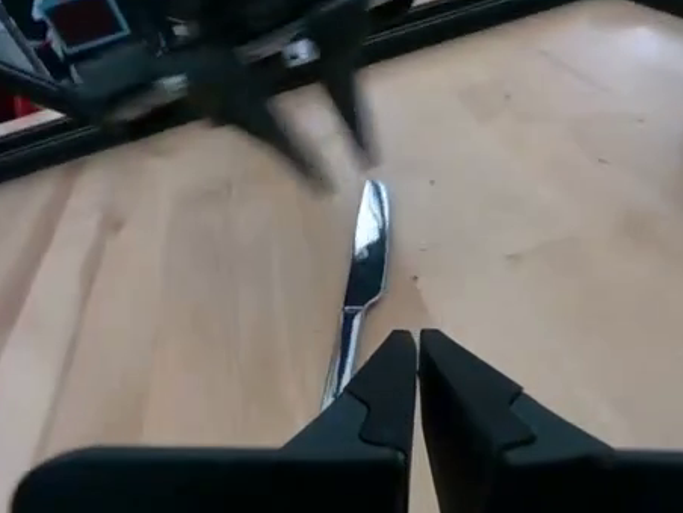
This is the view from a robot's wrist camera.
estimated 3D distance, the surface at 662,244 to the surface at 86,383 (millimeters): 294
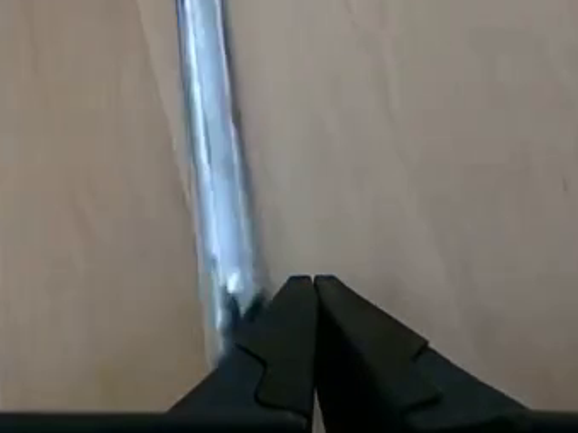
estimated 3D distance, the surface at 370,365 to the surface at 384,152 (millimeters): 59
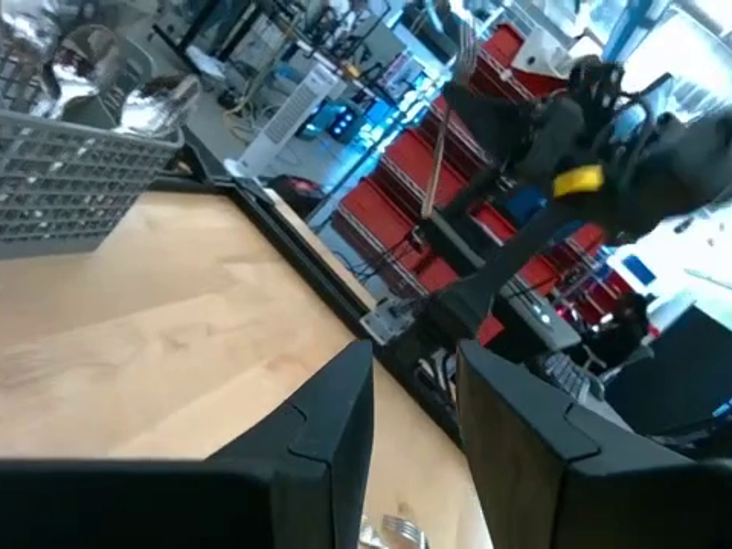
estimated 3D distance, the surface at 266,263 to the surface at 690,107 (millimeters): 3749
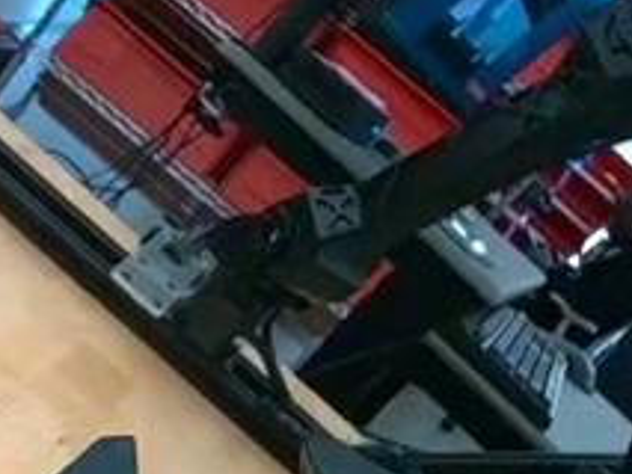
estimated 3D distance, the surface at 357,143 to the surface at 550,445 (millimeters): 430
